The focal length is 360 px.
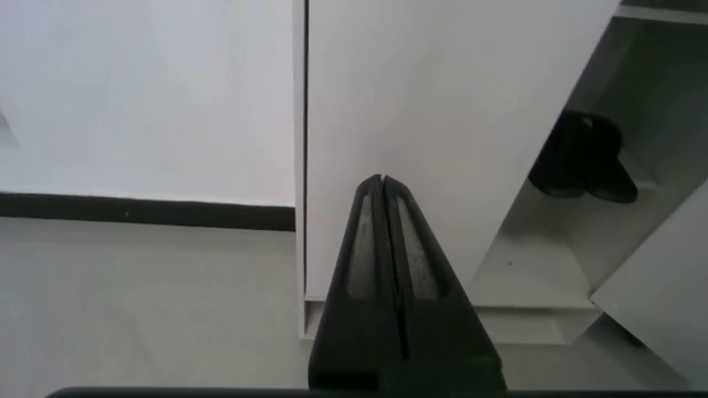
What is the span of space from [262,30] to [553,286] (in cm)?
58.1

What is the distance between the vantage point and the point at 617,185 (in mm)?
429

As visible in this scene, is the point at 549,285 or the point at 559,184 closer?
the point at 559,184

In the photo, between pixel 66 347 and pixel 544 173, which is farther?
pixel 66 347

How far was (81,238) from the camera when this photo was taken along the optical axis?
702 millimetres

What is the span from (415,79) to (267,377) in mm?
488

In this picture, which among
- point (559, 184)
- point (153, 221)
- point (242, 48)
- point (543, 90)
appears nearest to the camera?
point (543, 90)

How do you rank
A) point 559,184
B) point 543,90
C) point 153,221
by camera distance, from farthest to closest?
1. point 153,221
2. point 559,184
3. point 543,90

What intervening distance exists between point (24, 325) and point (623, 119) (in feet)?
3.19

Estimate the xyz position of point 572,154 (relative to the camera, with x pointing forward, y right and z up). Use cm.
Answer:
(45.8, 27.5, 6.1)

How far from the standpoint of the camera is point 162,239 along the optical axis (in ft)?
2.34

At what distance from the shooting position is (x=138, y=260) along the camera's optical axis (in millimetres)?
678

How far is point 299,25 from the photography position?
9.97 inches

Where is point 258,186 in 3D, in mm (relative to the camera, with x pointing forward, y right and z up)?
(689, -183, 31)

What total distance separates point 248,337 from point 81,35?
0.51 meters

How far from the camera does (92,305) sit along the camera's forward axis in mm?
609

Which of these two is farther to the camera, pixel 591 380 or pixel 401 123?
pixel 591 380

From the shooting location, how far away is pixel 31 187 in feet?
2.25

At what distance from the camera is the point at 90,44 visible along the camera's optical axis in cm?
51.9

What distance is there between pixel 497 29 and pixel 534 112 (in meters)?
0.09

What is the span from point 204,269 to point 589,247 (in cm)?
66.5

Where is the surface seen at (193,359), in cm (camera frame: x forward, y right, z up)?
(56.1, -25.2, -24.6)

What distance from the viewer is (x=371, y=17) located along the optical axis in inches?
9.97
